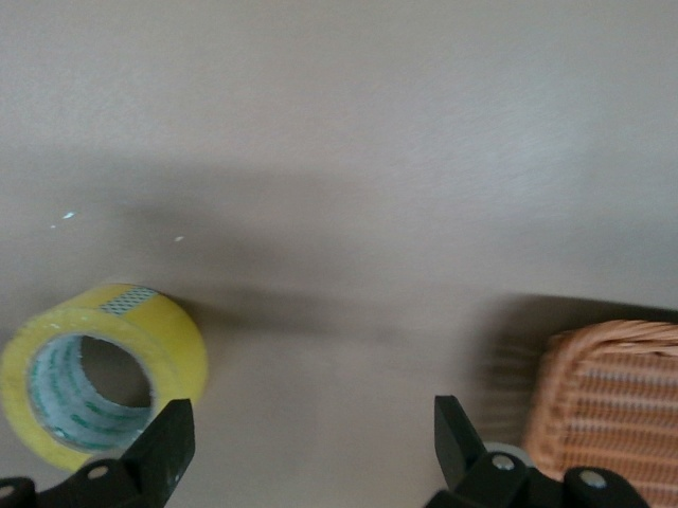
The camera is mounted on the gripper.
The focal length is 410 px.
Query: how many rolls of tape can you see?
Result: there's just one roll of tape.
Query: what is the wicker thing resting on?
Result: a plain greyish surface
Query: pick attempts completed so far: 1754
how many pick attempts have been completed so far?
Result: 1754 pick attempts have been completed so far.
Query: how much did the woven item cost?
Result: can't tell from the photo
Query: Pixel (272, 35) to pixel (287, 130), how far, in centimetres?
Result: 5.4 cm
